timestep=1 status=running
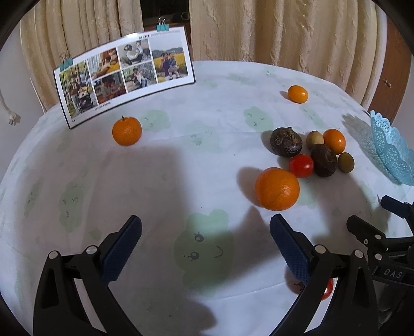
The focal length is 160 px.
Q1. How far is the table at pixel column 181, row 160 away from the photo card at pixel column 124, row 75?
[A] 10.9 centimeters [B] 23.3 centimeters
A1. [B]

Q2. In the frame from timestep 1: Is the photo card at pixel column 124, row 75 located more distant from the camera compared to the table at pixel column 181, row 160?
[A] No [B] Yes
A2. [B]

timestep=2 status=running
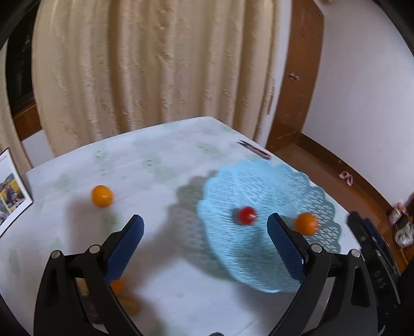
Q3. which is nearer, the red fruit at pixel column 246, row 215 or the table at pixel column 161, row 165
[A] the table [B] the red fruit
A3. [B]

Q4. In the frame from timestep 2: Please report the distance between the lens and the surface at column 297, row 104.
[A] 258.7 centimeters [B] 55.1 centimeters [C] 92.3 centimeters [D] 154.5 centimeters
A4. [D]

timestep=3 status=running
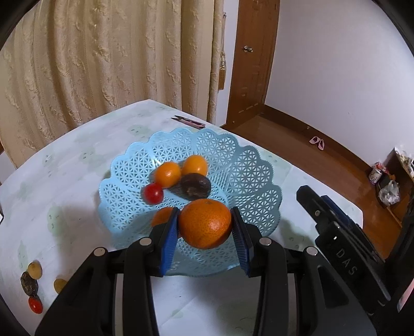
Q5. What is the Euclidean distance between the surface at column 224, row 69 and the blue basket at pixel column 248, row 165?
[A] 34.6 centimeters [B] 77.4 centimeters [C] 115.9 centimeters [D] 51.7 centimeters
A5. [C]

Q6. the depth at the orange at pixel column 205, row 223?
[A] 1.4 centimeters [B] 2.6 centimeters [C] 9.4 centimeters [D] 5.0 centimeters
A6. [C]

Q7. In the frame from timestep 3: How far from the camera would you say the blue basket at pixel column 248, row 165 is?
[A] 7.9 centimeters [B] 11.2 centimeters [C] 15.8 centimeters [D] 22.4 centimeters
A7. [D]

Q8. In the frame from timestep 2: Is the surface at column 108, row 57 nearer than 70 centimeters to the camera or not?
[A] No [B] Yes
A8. [B]

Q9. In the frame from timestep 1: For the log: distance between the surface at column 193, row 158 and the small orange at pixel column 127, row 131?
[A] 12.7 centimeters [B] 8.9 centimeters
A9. [B]

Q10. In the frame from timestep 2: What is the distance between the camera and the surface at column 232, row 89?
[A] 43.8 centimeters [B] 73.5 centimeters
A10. [B]

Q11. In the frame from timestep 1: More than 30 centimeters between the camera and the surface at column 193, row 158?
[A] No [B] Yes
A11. [A]

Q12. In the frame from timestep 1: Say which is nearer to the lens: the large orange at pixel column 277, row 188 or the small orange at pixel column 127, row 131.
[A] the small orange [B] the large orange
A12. [B]

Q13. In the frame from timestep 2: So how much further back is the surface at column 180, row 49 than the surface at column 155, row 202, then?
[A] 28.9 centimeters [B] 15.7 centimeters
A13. [A]

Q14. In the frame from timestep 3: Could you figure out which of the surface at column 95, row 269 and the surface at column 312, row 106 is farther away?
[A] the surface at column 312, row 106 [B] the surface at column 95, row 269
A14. [A]

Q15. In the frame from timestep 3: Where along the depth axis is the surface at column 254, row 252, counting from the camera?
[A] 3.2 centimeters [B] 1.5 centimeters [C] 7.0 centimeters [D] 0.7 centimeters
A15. [C]

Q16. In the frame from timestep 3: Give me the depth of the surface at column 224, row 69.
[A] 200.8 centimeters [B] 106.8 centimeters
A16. [B]

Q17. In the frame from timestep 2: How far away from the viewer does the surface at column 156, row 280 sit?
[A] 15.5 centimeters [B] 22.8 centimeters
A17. [A]

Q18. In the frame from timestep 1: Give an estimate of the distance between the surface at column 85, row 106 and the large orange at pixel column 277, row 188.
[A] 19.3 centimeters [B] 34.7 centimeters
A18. [B]

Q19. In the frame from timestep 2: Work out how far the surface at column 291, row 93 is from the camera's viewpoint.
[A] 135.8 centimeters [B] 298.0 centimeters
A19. [A]

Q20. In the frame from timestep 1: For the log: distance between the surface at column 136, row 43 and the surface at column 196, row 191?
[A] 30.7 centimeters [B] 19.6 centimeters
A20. [A]

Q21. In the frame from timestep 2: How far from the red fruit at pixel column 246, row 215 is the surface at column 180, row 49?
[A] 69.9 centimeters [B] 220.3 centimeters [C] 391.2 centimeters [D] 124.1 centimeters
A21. [A]

